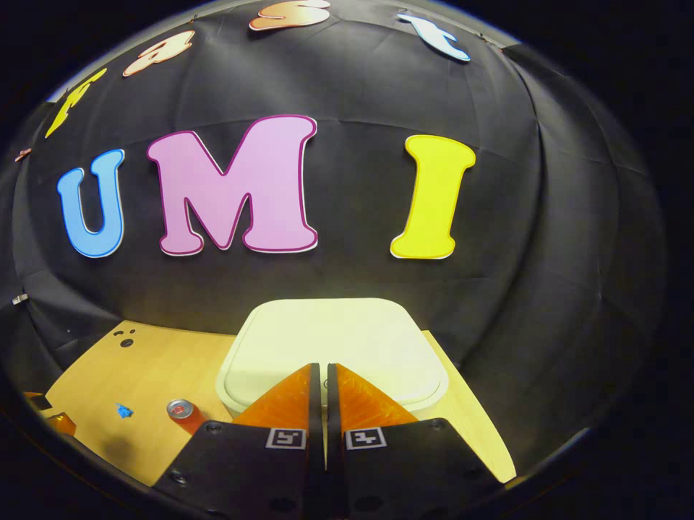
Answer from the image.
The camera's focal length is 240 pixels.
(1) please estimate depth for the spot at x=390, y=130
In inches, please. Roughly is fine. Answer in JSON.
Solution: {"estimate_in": 14}
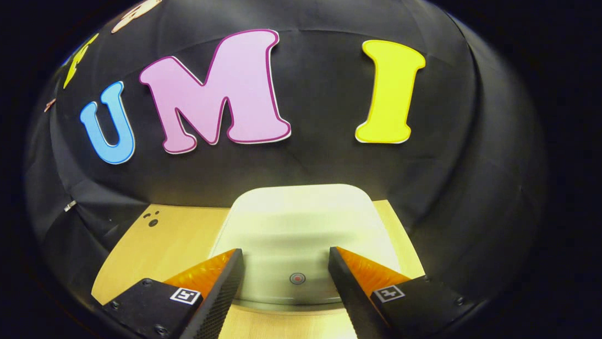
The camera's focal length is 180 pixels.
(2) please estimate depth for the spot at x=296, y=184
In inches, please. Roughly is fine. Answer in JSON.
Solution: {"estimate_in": 19}
